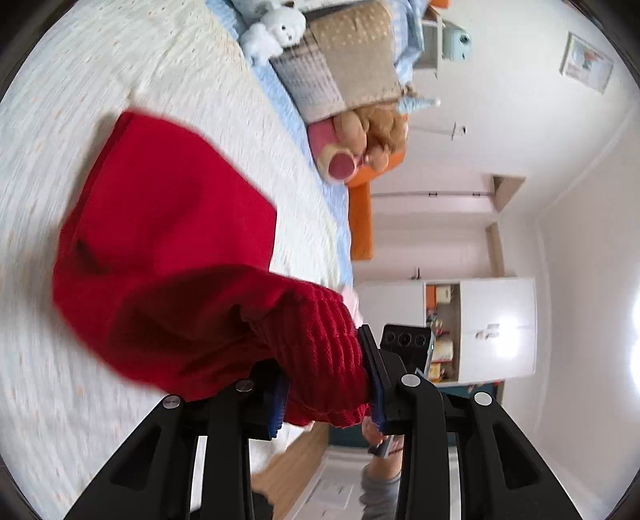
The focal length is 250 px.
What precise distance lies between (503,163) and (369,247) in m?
1.386

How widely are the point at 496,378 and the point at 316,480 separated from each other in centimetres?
225.6

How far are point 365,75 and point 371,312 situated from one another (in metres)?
1.998

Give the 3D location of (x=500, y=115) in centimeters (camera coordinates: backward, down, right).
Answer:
(-95.4, -97.5, 108.7)

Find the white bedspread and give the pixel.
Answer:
(72, 100)

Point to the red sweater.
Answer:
(168,248)

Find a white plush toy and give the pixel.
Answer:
[276,28]

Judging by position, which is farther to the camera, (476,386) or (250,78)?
(476,386)

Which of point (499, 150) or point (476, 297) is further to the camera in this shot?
point (476, 297)

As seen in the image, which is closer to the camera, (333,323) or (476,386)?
(333,323)

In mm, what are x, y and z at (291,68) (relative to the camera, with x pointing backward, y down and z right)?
(-482, -556, -83)

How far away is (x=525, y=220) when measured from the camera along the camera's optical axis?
83.29 inches

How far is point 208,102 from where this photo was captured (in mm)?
292

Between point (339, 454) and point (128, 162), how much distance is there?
329.2 cm

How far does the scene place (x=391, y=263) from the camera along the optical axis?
2.781 m

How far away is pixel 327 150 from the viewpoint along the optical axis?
0.817 m

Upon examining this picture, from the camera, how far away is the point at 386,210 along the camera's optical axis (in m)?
2.607

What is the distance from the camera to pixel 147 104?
7.34 inches

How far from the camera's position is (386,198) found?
2.630 metres

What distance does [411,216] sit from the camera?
256.4 cm
